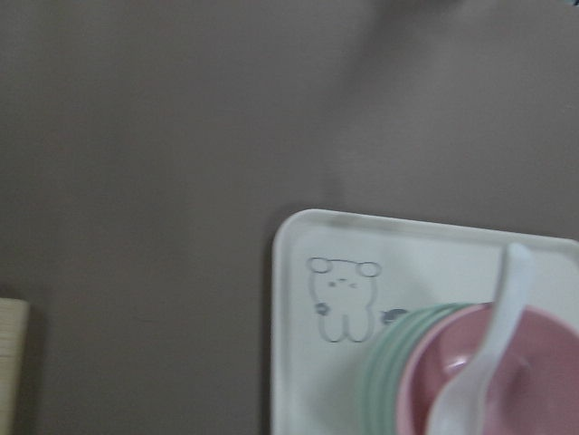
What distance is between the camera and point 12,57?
0.286 m

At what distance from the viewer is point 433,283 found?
0.334 m

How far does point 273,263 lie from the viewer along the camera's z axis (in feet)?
0.978

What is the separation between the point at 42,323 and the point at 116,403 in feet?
0.219

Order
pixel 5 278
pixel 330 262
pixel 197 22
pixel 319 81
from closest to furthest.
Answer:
pixel 5 278 → pixel 330 262 → pixel 197 22 → pixel 319 81

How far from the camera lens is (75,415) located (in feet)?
0.825

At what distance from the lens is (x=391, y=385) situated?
0.247 m

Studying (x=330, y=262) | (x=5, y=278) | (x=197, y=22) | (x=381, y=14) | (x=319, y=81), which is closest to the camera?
(x=5, y=278)

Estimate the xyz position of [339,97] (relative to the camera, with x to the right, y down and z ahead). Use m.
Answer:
(0.043, -0.106, 0.363)

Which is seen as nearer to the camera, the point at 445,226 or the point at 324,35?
the point at 445,226

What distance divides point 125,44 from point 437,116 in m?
0.275

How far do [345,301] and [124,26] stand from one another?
0.263 m

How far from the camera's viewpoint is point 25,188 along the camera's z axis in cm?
27.2

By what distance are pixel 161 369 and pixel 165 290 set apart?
5.0 cm

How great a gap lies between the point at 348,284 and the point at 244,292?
7.7 centimetres

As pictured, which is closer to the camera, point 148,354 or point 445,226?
point 148,354

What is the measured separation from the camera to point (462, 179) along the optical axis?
0.386 metres

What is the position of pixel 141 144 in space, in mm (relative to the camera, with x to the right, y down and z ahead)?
(-106, -54, 301)

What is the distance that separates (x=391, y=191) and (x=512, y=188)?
135 millimetres

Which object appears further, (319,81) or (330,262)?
(319,81)

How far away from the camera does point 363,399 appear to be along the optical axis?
0.274 meters

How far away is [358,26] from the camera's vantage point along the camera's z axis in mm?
388

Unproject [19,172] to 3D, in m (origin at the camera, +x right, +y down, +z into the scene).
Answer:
(-0.176, -0.031, 0.273)
